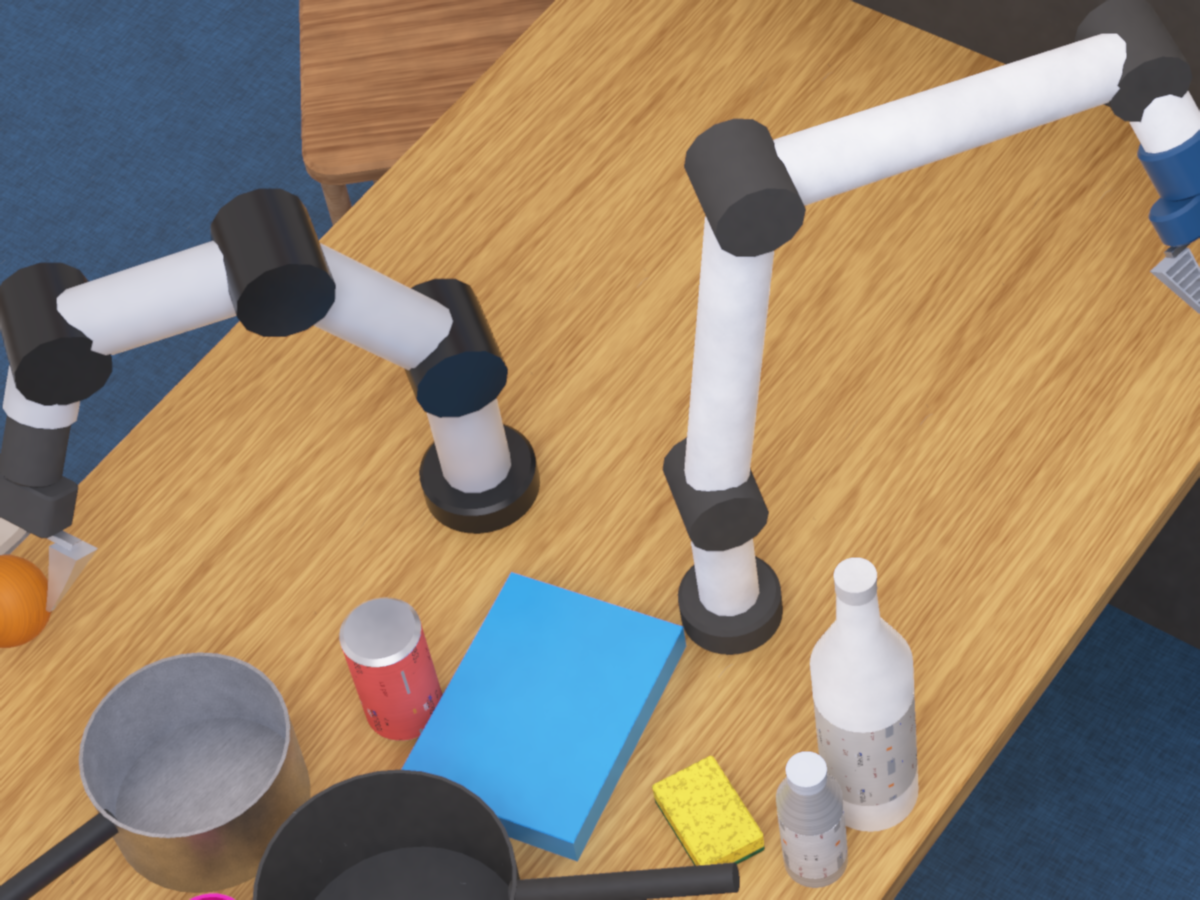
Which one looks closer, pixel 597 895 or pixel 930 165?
pixel 597 895

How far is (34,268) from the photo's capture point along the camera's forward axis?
214.5cm

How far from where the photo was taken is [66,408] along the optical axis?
7.087 feet

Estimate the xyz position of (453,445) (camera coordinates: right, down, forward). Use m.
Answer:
(-0.124, -0.004, 2.272)

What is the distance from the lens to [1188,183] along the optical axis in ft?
6.768

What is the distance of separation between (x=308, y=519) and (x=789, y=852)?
562 millimetres

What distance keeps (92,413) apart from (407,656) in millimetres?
1531

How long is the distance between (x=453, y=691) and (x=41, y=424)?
397 millimetres

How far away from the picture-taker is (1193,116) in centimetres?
205.4

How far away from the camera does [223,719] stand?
7.378 ft

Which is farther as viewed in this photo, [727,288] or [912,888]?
[912,888]

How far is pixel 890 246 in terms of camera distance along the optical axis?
97.83 inches

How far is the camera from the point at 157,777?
2.222 metres

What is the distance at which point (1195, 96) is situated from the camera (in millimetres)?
2475

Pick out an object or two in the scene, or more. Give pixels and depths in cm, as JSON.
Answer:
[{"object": "can", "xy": [391, 667], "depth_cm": 213.0}, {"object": "pot", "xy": [183, 776], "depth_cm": 221.9}]

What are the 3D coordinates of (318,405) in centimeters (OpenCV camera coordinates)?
(-25.6, -4.0, 244.9)

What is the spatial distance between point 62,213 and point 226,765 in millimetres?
1732

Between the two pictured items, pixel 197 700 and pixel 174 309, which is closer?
pixel 174 309
